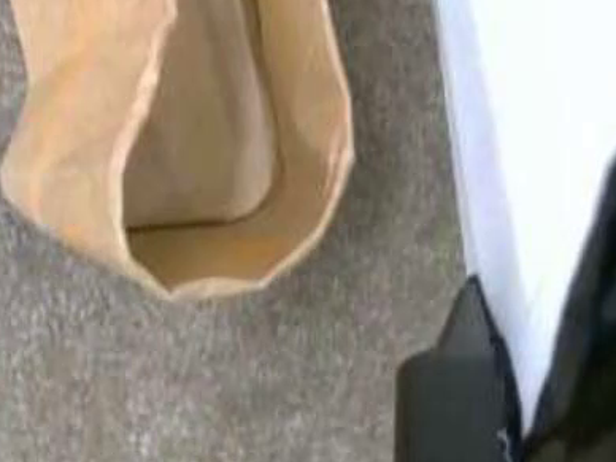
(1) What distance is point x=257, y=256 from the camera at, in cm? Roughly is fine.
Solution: Approximately 24 centimetres.
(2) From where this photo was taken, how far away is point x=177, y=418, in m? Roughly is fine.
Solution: I'd say 0.29 metres.
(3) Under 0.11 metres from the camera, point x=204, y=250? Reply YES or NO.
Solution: NO
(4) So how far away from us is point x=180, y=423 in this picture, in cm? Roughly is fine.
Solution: Somewhere near 29 centimetres.
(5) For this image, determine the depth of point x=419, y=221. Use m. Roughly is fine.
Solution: It's about 0.31 metres away.
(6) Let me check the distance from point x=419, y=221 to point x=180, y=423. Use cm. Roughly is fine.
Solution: They're about 11 centimetres apart.
